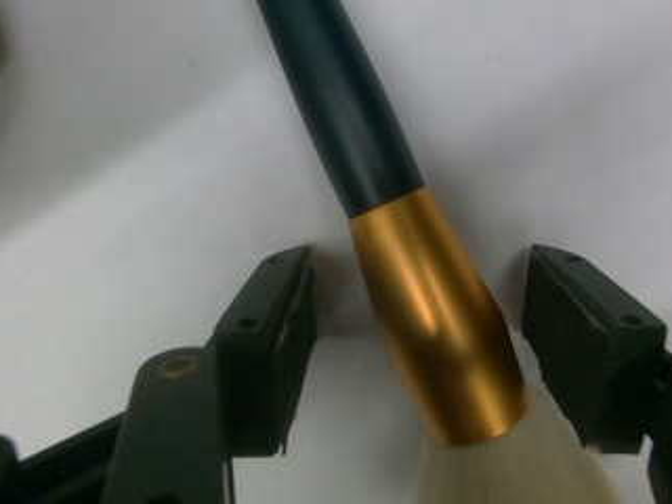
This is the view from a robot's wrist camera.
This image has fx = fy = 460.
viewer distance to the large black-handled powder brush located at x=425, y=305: 83 millimeters
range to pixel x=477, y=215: 101 millimeters
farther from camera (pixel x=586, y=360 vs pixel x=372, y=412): pixel x=372, y=412
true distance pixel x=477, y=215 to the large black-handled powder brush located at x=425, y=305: 30 millimeters
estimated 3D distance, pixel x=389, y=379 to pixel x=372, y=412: 10 millimeters
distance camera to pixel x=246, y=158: 102 millimeters
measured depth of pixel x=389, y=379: 110 millimeters
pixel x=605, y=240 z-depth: 100 millimeters
